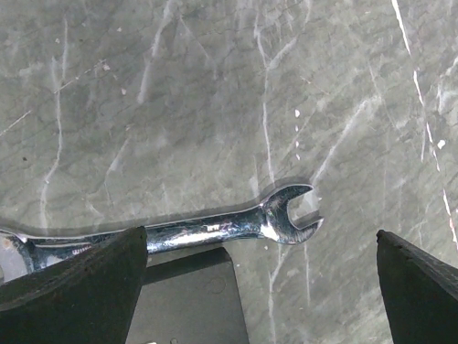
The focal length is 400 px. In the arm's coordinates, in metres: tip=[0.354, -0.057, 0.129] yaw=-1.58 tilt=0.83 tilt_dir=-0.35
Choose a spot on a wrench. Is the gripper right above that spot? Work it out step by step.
Wrench: pixel (192, 230)
Spot straight below the gripper: (207, 197)
Offset right in the picture ≈ -0.011 m
Offset up in the picture ≈ -0.020 m
Picture right, in the arm's axes = (cos(yaw), sin(yaw)) = (cos(-1.58), sin(-1.58)) = (-0.009, -1.000)
Picture up, in the arm's axes = (-sin(yaw), cos(yaw)) = (1.000, -0.009)
Move = offset right × picture right + offset up × picture up = -0.011 × (-0.009, -1.000) + (-0.020) × (1.000, -0.009) = (-0.020, 0.011) m
New position = tip + move = (0.354, -0.057) + (-0.020, 0.011) = (0.334, -0.046) m
Distance to move = √((-0.020)² + 0.011²) = 0.023 m
Lined up (within 0.02 m)? 0.023 ≥ 0.02, so no
